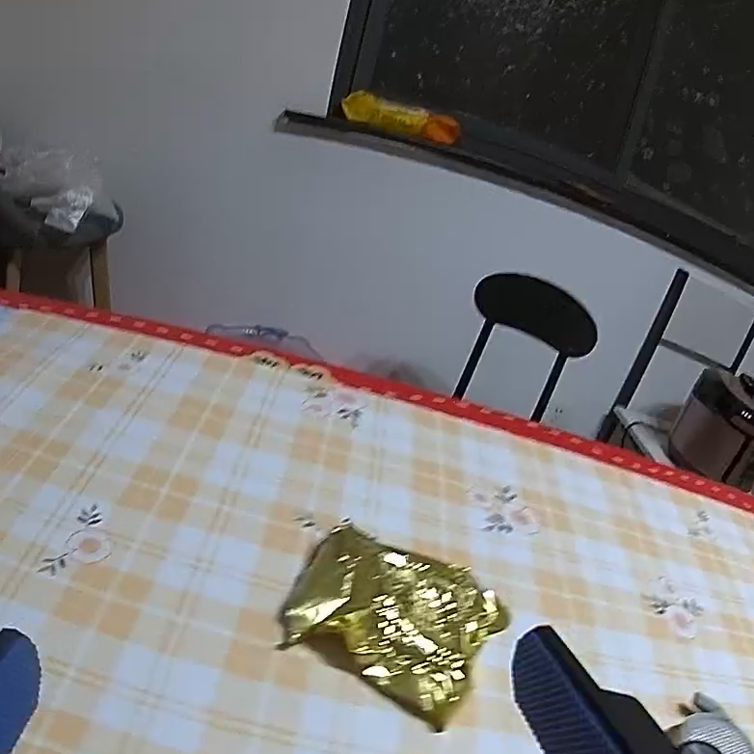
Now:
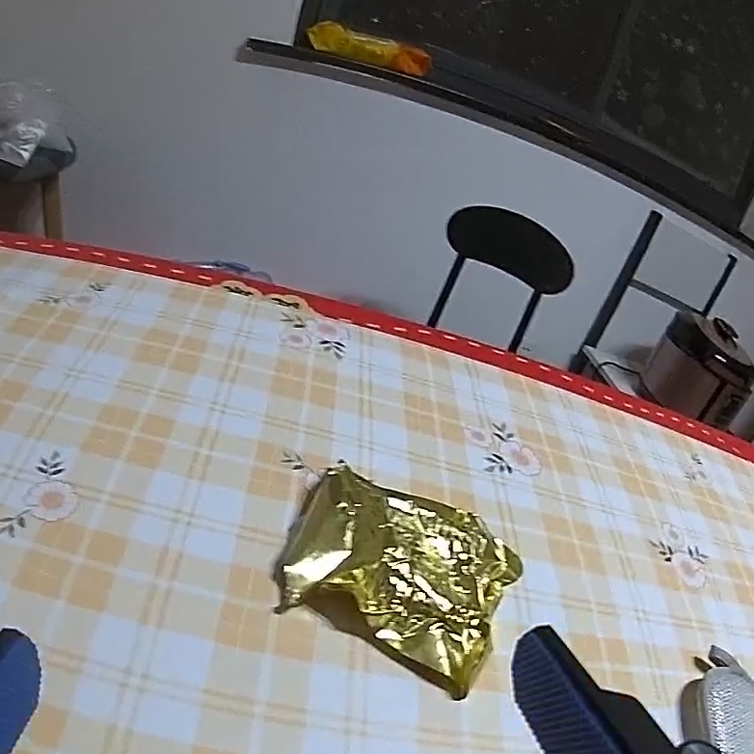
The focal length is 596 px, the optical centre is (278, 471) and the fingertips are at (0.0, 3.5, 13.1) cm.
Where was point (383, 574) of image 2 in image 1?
[373, 619]
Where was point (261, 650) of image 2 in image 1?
[262, 680]
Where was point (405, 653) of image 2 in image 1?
[390, 689]
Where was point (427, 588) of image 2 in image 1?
[414, 632]
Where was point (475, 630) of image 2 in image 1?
[457, 671]
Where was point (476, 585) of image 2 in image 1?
[462, 632]
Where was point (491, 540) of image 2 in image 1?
[481, 592]
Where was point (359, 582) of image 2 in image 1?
[351, 626]
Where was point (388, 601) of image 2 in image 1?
[376, 643]
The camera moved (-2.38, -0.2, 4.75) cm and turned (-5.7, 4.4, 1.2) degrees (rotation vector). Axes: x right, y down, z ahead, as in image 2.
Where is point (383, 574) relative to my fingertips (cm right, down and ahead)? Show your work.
In image 1: (373, 619)
Lens distortion: small
Corrected for the turn = (373, 619) rotated by (5.7, -4.4, -1.2) degrees = (328, 555)
Disparity in x = 328 - 383 = -55 px
Pixels from centre = 328 - 278 = 50 px
Depth = (focal length * move right - pixels from centre * move ahead) / disparity = (596 * (-2.38) - 50 * 4.75) / (-55) = (-1418.48 - 237.5) / (-55) = -1655.98 / (-55) = 30.1 cm
Right of the camera = (x - centre x) * depth / focal length = (383 - 278) * 30.1 / 596 = 5.3 cm
Down from the camera = (y - centre y) * depth / focal length = (574 - 471) * 30.1 / 596 = 5.2 cm
From the fingertips = (right, down, depth) - fingertips = (5.3, 5.2, 30.1) - (0.0, 3.5, 13.1) = (5.3, 1.7, 17.0) cm
Is that point where the fingertips would close? no
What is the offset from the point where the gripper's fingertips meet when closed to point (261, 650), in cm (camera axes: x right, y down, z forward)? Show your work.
In image 1: (262, 680)
Lens distortion: small
Corrected for the turn = (262, 680) rotated by (5.7, -4.4, -1.2) degrees = (221, 617)
Disparity in x = 221 - 261 = -40 px
Pixels from centre = 221 - 278 = -57 px
Depth = (focal length * move right - pixels from centre * move ahead) / disparity = (596 * (-2.38) - (-57) * 4.75) / (-40) = (-1418.48 - (-270.75)) / (-40) = -1147.73 / (-40) = 28.7 cm
Right of the camera: about -0.8 cm
Down from the camera: about 8.9 cm
From the fingertips = (right, down, depth) - fingertips = (-0.8, 8.9, 28.7) - (0.0, 3.5, 13.1) = (-0.8, 5.4, 15.6) cm
Is that point where the fingertips would close? no
